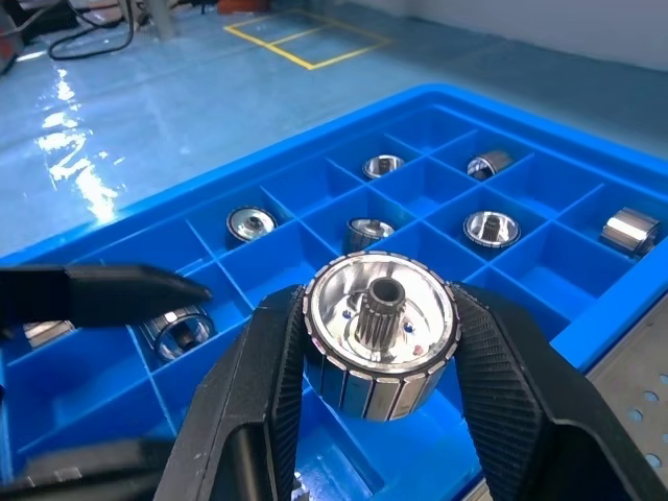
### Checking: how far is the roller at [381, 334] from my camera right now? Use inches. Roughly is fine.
Looks like 3 in.

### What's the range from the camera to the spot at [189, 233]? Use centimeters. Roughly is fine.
The spot at [189, 233] sits about 26 cm away.

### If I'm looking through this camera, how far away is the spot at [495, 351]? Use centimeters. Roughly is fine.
Around 7 cm.

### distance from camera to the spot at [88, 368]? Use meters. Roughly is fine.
It's roughly 0.21 m from the lens.

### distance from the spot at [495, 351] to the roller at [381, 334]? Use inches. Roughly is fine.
Just about 1 in.

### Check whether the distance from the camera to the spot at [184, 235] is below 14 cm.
Nope.

